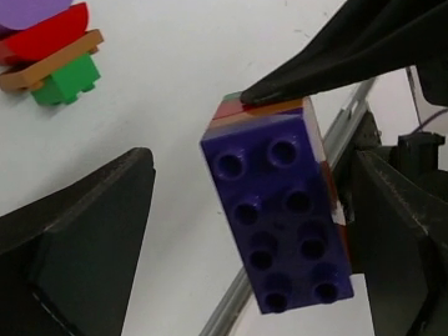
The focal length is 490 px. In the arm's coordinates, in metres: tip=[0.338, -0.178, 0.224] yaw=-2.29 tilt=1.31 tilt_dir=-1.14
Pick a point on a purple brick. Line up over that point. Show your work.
Purple brick: pixel (265, 166)
Where the gripper would land: (250, 160)
Offset right in the image ≈ -0.002 m
Offset up in the image ≈ -0.002 m
Image right, in the arm's axes = (cos(yaw), sin(yaw)) = (cos(-2.29), sin(-2.29)) = (-0.659, -0.752)
Image up, in the arm's axes = (-sin(yaw), cos(yaw)) = (0.752, -0.659)
Move = offset right × image right + offset up × image up = -0.002 × (-0.659, -0.752) + (-0.002) × (0.752, -0.659) = (0.000, 0.003) m
Target = tip + move = (0.338, -0.178) + (0.000, 0.003) = (0.338, -0.175) m
Distance to move = √(0.000² + 0.003²) = 0.003 m
Lined up before the move (within 0.02 m)? 0.003 < 0.02, so yes
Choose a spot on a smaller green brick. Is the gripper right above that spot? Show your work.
Smaller green brick: pixel (75, 79)
Where the gripper would land: (250, 160)
Offset right in the image ≈ 0.060 m, ignoring height (the point only appears left of the landing spot because of the viewpoint)
Offset up in the image ≈ 0.064 m
Image right, in the arm's axes = (cos(yaw), sin(yaw)) = (cos(-2.29), sin(-2.29)) = (-0.659, -0.752)
Image up, in the arm's axes = (-sin(yaw), cos(yaw)) = (0.752, -0.659)
Move = offset right × image right + offset up × image up = 0.060 × (-0.659, -0.752) + 0.064 × (0.752, -0.659) = (0.009, -0.087) m
Target = tip + move = (0.338, -0.178) + (0.009, -0.087) = (0.347, -0.265) m
Distance to move = √(0.009² + (-0.087)²) = 0.087 m
Lined up (within 0.02 m)? 0.087 ≥ 0.02, so no
